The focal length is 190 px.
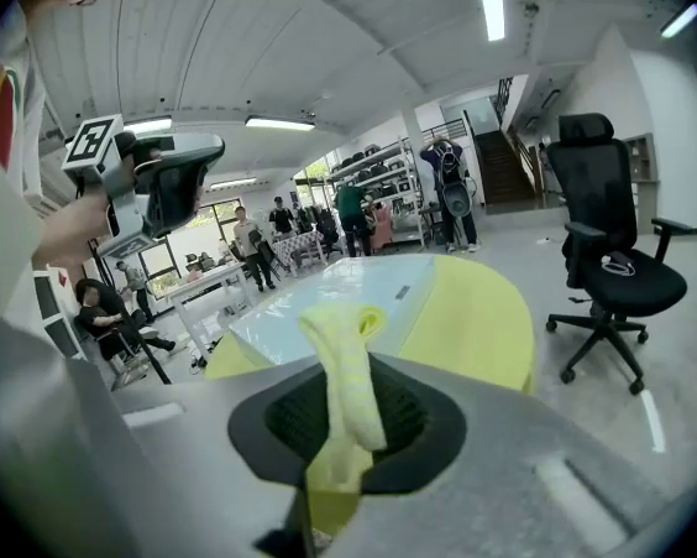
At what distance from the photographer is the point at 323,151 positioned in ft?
13.42

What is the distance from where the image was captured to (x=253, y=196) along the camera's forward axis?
547.7 cm

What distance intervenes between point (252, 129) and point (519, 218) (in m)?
4.82

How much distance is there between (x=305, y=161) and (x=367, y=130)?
2.05 metres

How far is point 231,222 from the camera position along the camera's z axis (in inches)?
211.61

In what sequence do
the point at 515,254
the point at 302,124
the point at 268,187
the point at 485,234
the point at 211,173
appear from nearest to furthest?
the point at 515,254
the point at 302,124
the point at 485,234
the point at 211,173
the point at 268,187

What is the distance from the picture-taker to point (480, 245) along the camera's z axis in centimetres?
229.3

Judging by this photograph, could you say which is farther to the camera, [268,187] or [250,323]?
[268,187]

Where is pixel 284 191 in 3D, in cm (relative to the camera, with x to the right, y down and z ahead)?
(-219.6, -297.0, 580.7)

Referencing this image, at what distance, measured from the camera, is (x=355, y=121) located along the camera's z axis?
324.4 cm

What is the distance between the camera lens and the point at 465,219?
7.085 feet

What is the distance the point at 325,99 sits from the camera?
2.25m

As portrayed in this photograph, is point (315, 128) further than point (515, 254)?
Yes

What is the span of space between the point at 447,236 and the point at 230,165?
467.1cm

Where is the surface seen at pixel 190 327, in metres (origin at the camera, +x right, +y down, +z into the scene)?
(-1.068, 0.350, 1.053)

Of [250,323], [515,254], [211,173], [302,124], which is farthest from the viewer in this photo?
[211,173]

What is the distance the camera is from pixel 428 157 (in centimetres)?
211.9

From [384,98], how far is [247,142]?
273.0cm

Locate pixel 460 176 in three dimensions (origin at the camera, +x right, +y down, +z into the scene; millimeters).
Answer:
(1433, -1285, 1959)

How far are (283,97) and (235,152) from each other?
67.38 inches

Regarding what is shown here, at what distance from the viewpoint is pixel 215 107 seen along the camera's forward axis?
1.57 metres

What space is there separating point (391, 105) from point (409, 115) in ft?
1.49

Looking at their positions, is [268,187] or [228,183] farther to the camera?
[268,187]
